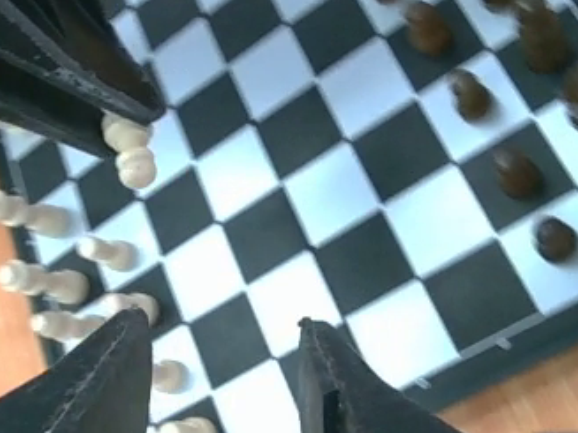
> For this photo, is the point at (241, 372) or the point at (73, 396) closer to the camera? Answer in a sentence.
I'd say the point at (73, 396).
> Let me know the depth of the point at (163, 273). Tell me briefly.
Depth: 370 mm.
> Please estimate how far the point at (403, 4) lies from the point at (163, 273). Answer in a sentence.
My estimate is 169 mm.
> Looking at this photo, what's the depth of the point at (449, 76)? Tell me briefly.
329 mm from the camera.
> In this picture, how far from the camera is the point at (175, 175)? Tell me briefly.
Close to 380 mm.
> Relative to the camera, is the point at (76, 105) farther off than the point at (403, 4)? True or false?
False.
